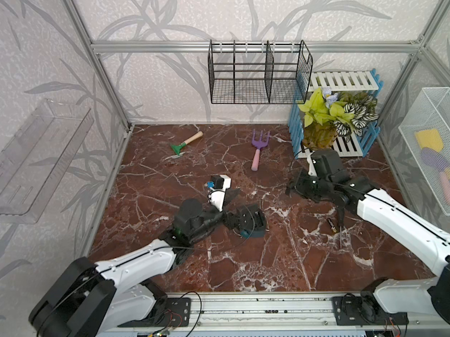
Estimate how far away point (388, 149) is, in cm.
119.6
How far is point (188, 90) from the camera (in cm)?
113.6
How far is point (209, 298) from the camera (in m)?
0.784
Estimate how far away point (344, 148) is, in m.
1.118
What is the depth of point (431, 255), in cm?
44.7
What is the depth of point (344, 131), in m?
0.882
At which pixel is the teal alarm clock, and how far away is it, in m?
(250, 226), 0.874 m
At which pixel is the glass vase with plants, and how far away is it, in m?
(327, 114), 0.939 m
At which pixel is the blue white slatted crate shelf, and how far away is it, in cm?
(348, 81), 99.0 cm
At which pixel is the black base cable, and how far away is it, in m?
(199, 319), 0.737 m
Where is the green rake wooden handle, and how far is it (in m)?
(178, 148), 1.143 m
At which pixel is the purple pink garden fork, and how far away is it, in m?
(258, 144), 1.155 m
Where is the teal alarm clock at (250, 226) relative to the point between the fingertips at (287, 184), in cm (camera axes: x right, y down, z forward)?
-11.4, 14.5, 4.0
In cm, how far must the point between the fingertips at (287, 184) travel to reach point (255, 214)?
16.0
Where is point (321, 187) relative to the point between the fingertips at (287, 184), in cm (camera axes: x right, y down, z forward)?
5.9, -1.3, -15.6
